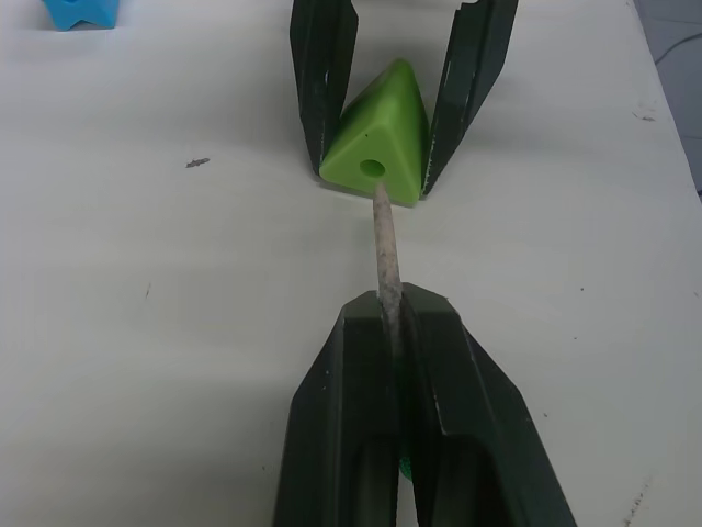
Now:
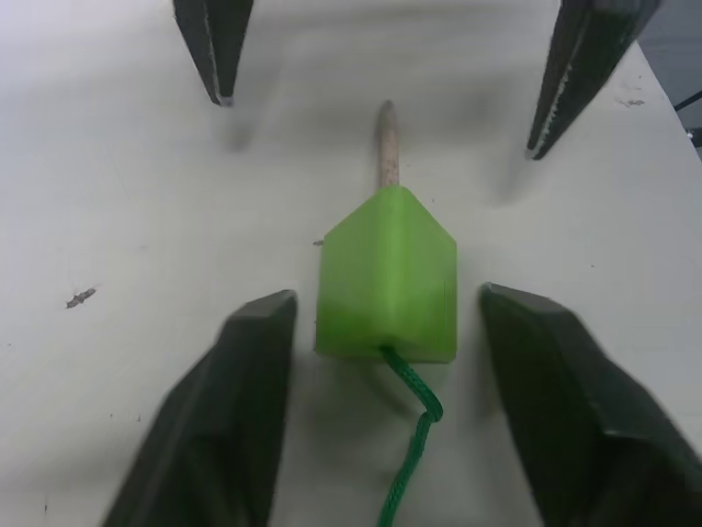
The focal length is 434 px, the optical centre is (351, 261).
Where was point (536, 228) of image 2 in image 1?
[551, 187]
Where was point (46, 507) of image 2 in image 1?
[147, 292]
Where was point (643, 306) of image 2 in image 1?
[622, 256]
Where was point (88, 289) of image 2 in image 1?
[204, 158]
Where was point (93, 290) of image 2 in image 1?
[207, 159]
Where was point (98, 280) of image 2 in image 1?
[211, 152]
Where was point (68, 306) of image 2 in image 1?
[187, 166]
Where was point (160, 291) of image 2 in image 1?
[257, 170]
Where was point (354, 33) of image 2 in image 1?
[438, 29]
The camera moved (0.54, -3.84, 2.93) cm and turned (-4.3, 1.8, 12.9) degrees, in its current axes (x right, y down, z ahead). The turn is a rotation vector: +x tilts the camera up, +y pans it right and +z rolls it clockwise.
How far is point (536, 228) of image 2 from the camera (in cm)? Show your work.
Match in image 1: (551, 187)
Lens distortion: small
With the camera's turn undone = (551, 187) rotated by (4.3, -1.8, -12.9) degrees = (513, 113)
Disparity in y = 113 − 228 = -115 px
Pixels from centre = 113 − 261 = -148 px
Depth = (focal length × move down − pixels from centre × move ahead) / disparity = (434 × (-3.84) − (-148) × 2.93) / (-115) = (-1666.56 − (-433.64)) / (-115) = -1232.92 / (-115) = 10.7 cm
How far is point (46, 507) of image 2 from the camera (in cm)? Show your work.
Match in image 1: (147, 292)
Lens distortion: small
With the camera's turn undone = (147, 292) rotated by (4.3, -1.8, -12.9) degrees = (140, 307)
Disparity in y = 307 − 507 = -200 px
Pixels from centre = 307 − 261 = 46 px
Depth = (focal length × move down − pixels from centre × move ahead) / disparity = (434 × (-3.84) − 46 × 2.93) / (-200) = (-1666.56 − 134.78) / (-200) = -1801.34 / (-200) = 9.0 cm
